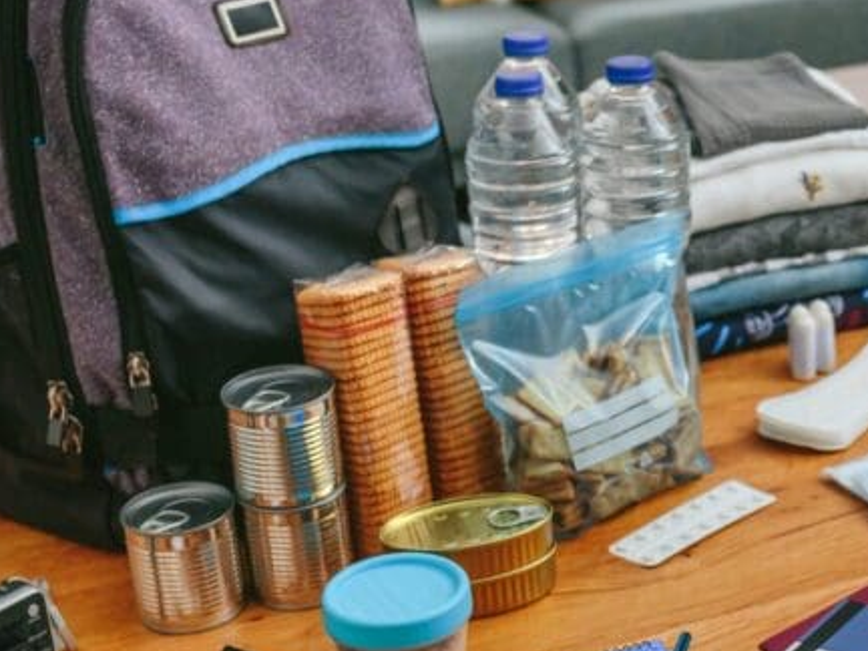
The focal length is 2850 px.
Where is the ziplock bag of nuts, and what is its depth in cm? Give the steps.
Pixel: (589, 370)
Edges: (585, 242), (597, 519)
Apparent span = sqrt((597 - 585)^2 + (519 - 242)^2) = 277 px
Actual span ≈ 15.6 cm
Depth = focal length * actual span / apparent span = 2850 * 15.6 / 277 = 160.5 cm
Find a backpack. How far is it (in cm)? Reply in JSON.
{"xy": [139, 133], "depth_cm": 154.3}
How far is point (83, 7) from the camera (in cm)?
153.2
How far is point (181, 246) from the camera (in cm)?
156.2
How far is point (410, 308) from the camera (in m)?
1.583
